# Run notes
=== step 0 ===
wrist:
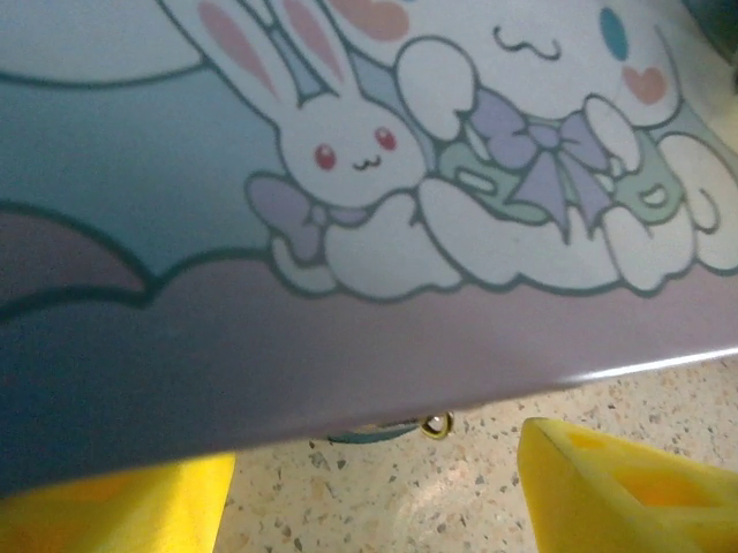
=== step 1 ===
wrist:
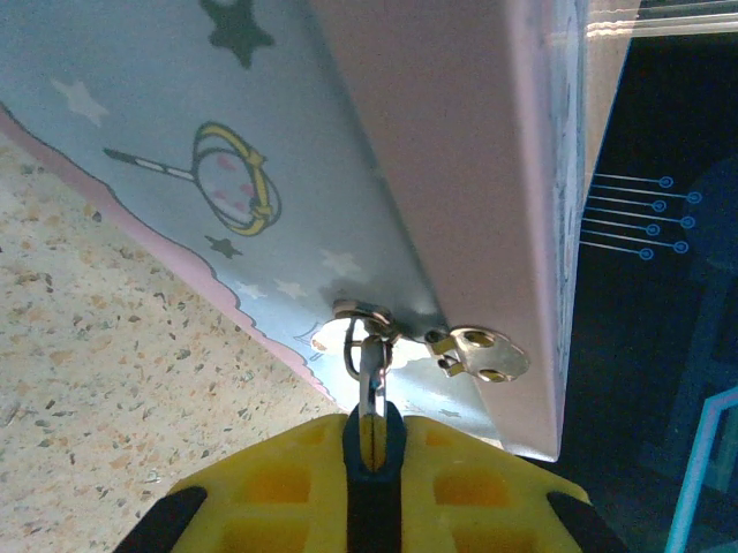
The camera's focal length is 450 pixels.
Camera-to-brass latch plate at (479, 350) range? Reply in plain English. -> The camera is 8.1 centimeters from the brass latch plate at (479, 350).
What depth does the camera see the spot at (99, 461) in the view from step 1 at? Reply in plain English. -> I'd say 11.9 centimeters.
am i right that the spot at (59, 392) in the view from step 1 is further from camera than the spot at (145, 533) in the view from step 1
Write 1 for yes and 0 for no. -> 1
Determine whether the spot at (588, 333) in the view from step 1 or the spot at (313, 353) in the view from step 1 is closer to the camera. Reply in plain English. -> The spot at (313, 353) in the view from step 1 is closer.
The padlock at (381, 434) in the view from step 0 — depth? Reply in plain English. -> It's 11.2 centimeters away.
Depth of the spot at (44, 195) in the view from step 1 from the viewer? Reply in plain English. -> 9.5 centimeters or so.
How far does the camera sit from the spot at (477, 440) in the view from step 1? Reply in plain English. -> That's 7.8 centimeters.
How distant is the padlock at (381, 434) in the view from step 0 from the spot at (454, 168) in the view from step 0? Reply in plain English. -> About 8.4 centimeters, straight-line.
